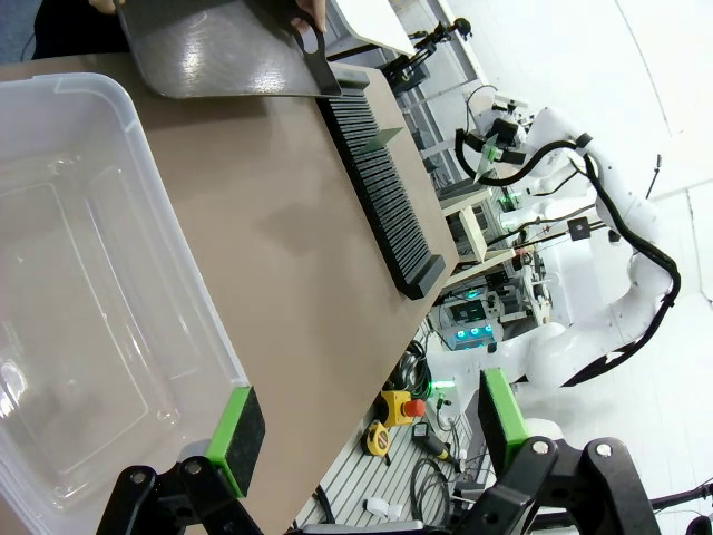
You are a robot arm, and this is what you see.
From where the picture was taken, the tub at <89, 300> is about 0.30 metres away.
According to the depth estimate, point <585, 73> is 2.57 metres from the camera.
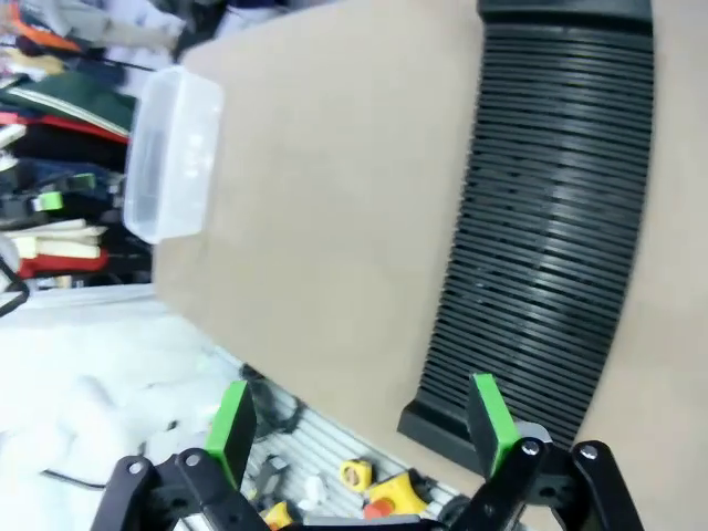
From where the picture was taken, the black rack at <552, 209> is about 0.32 metres away.
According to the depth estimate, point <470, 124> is 0.39 metres from the camera.
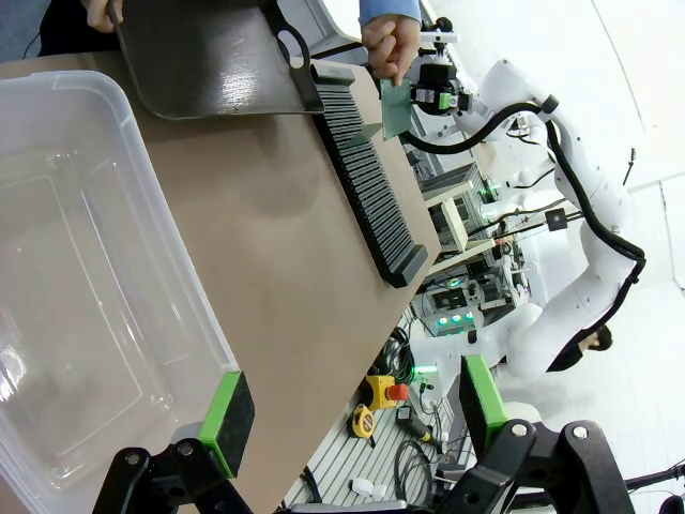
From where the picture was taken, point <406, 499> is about 0.89 metres away.
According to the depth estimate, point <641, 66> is 2.23 metres from the camera.
